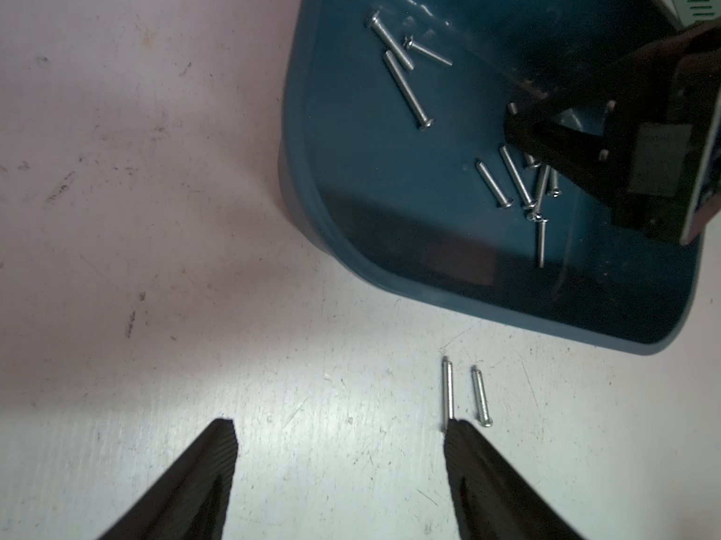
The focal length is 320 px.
| lateral and vertical end effector move to the screw at column 426, row 120 (millimetres; use signs: + is right and up) | (49, 74) |
| fingers to the screw at column 426, row 120 forward along the approach axis (millimetres) | 125 |
